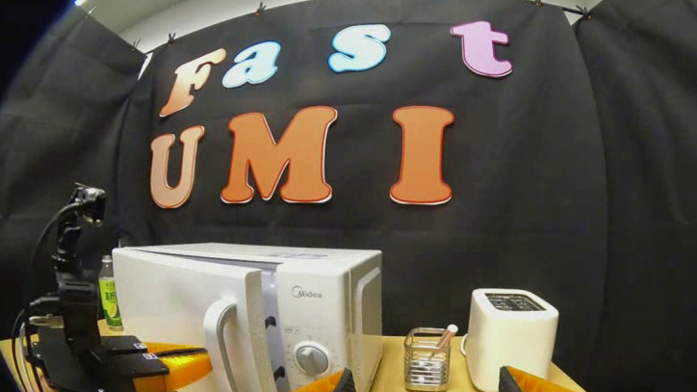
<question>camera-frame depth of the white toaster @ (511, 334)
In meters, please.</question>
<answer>0.335</answer>
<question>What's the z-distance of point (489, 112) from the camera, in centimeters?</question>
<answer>74.9</answer>
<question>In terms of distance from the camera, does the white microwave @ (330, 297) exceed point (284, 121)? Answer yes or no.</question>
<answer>No</answer>
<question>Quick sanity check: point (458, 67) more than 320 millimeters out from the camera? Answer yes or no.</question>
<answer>Yes</answer>
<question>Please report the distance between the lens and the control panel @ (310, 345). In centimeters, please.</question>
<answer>30.2</answer>
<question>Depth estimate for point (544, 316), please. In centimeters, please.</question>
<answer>32.2</answer>
